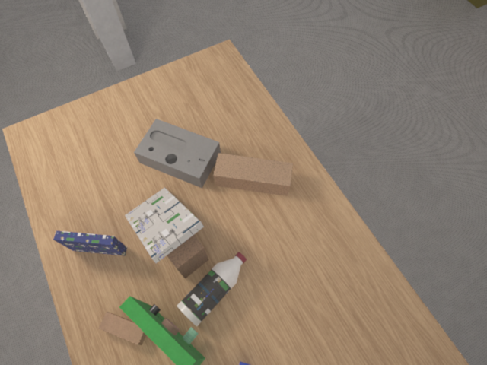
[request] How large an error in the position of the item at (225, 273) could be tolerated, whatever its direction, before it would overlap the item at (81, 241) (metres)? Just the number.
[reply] 0.204
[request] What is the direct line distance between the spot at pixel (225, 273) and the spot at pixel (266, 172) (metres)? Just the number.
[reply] 0.298
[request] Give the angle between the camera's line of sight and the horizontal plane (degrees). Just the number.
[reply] 64
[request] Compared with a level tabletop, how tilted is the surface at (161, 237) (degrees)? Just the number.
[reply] 36
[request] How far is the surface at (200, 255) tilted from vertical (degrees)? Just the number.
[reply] 1
